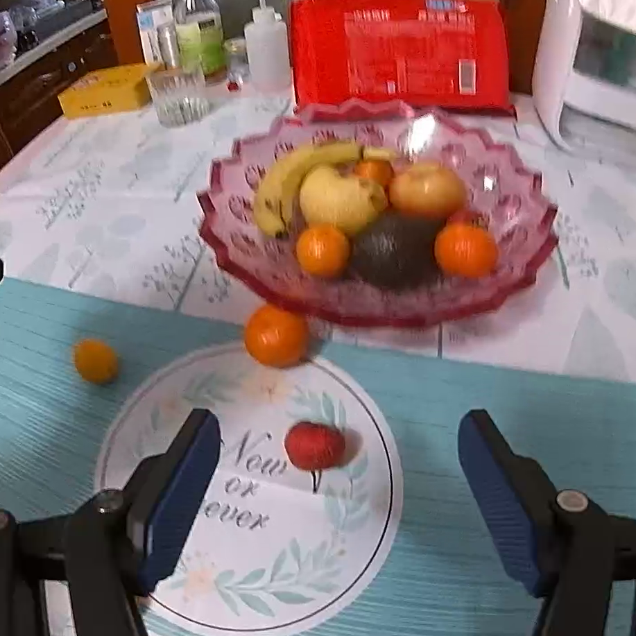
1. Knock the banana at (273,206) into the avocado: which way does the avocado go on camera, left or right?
Right.
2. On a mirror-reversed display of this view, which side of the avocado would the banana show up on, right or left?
Right.
